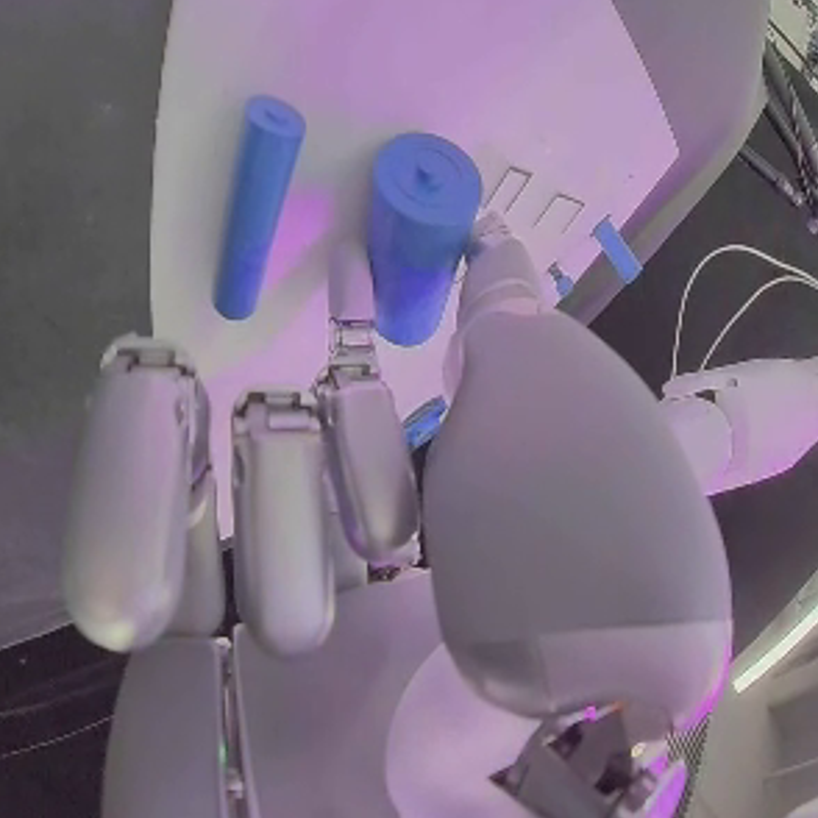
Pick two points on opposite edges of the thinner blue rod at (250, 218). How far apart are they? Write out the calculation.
True size ≈ 4.9 cm
Edges: (226, 318), (280, 102)
Apparent size = √((280 - 226)² + (318 - 102)²) = 223 px
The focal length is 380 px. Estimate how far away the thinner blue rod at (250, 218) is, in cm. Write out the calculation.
Distance from the camera = focal length × true size / apparent size = 380 × 4.9 / 223 = 8.3 cm
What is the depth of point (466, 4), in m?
0.085
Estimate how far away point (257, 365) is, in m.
0.148
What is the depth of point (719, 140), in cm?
36.6
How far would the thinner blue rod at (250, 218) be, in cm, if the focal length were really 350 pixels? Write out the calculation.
Distance from the camera = focal length × true size / apparent size = 350 × 4.9 / 223 = 7.7 cm
